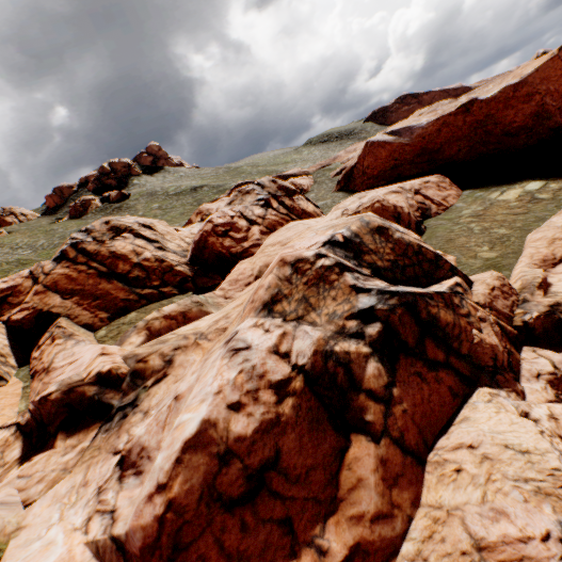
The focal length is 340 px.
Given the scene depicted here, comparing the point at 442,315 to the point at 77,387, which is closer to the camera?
the point at 442,315

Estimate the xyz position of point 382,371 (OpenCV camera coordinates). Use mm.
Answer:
(2881, 2580, 9400)

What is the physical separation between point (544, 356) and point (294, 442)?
31.8 feet

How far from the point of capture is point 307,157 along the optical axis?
72.6 m

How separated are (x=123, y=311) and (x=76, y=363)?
851 centimetres

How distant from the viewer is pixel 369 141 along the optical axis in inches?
1565

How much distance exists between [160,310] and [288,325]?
41.9 ft

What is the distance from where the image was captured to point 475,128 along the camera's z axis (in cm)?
3667

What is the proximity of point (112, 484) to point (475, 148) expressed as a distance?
4437 cm

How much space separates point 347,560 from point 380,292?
7.11 metres

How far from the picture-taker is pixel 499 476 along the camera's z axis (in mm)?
6914

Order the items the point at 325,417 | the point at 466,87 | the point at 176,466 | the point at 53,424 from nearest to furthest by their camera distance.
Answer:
1. the point at 176,466
2. the point at 325,417
3. the point at 53,424
4. the point at 466,87

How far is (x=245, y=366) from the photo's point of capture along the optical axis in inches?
376

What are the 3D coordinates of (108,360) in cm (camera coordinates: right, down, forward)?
(-853, 401, 1741)

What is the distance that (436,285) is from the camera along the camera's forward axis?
13058 millimetres

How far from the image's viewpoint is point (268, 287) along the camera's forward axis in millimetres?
12915

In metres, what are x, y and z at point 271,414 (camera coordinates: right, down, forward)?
(-0.24, 3.50, 8.82)

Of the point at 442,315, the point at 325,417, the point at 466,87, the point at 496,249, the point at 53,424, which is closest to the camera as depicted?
the point at 325,417

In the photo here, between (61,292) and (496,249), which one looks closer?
(496,249)

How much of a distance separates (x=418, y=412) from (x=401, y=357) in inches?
62.2

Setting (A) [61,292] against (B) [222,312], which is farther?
(A) [61,292]

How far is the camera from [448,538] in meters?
6.87

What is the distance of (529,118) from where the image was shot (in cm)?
3432
